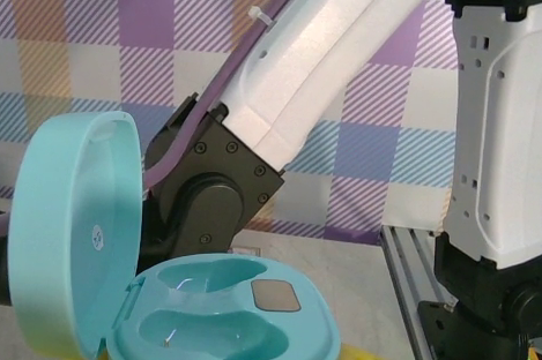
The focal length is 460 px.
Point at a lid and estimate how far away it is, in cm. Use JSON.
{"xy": [61, 263], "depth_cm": 6.7}
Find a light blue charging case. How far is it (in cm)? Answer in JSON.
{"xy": [221, 342], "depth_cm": 8.5}
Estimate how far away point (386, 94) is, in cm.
66.3
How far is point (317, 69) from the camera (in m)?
0.25
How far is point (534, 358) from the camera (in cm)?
45.5
